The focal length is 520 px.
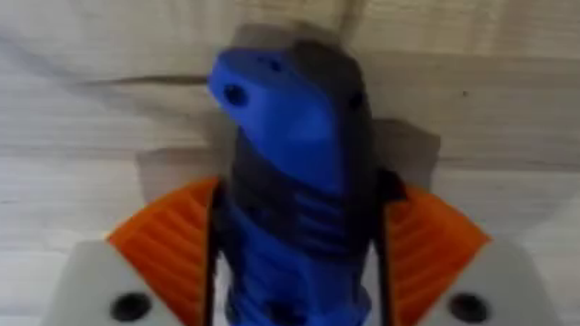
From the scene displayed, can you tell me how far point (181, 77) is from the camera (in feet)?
0.56

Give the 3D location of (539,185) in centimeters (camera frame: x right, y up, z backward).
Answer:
(9.8, -0.9, -20.6)

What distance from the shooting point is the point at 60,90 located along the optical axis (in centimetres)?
17.2

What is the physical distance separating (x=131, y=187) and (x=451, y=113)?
12.0 cm

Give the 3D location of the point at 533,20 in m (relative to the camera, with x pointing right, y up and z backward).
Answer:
(0.077, 0.045, -0.165)

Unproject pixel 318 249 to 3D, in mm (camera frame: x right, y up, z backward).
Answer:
(9, -29, -171)

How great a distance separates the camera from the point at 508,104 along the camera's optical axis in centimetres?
18.3

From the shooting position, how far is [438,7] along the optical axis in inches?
6.37

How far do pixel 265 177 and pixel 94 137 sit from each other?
0.06 m

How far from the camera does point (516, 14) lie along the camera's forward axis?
0.539 feet

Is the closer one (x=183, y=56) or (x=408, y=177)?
(x=183, y=56)

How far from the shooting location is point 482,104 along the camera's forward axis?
183mm

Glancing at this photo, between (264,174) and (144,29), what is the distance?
5.8 cm

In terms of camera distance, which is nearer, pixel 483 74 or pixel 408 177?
pixel 483 74

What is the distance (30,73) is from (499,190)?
0.17m

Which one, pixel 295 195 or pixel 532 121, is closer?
pixel 295 195

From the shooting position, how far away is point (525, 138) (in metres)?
0.19

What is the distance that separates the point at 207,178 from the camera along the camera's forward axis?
19.5 cm

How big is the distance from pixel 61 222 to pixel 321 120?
0.12 metres

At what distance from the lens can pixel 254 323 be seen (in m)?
0.19

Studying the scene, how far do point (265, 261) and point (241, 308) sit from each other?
1.00 inches
